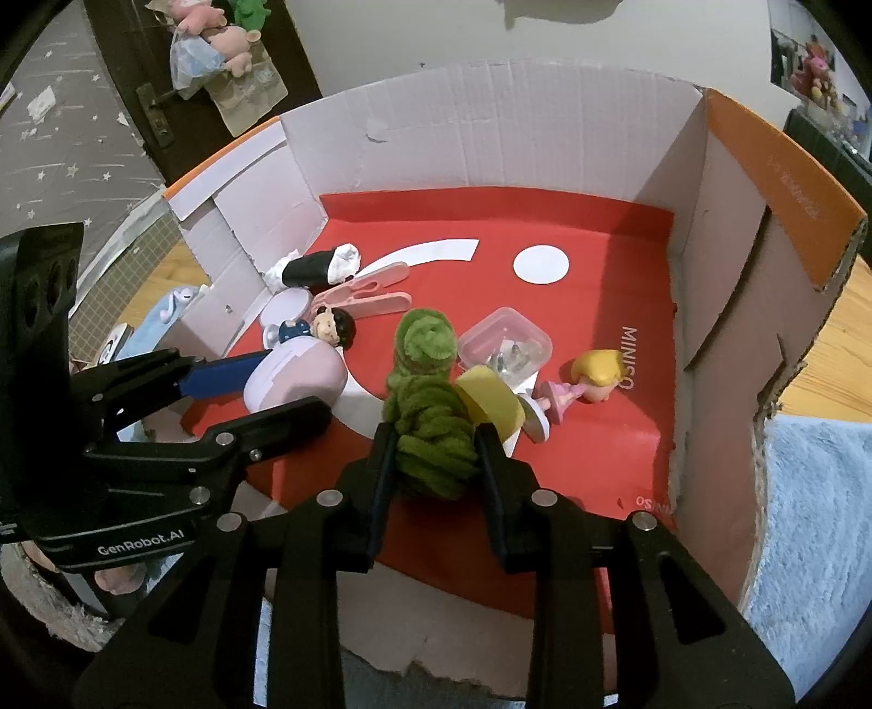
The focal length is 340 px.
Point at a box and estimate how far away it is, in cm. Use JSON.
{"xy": [709, 242], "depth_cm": 11.2}
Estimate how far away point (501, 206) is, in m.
0.199
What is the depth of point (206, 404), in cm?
17.8
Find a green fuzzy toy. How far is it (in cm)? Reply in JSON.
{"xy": [437, 458], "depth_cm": 10.2}
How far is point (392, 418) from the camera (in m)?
0.122
